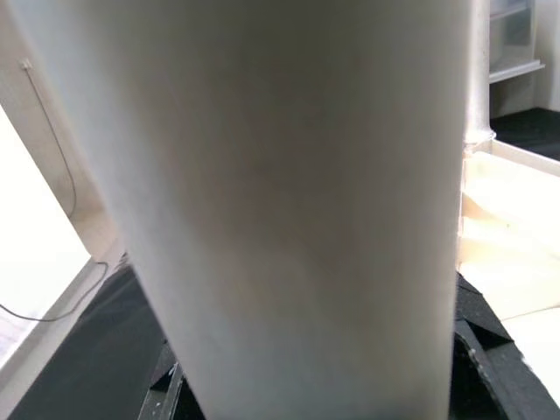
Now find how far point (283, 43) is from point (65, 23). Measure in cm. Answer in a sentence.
The distance separating point (65, 23) and point (283, 43) is roughly 2.5 centimeters.

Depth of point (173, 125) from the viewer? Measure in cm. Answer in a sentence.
Along the camera's viewing axis, point (173, 125) is 4.2 centimeters out.

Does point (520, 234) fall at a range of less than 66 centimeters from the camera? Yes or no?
yes

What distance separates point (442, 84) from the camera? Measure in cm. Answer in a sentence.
Looking through the camera, point (442, 84) is about 4.4 centimeters away.

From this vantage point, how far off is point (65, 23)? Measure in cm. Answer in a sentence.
Point (65, 23) has a depth from the camera of 4.0 centimeters.

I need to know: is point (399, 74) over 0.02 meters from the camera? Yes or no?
yes

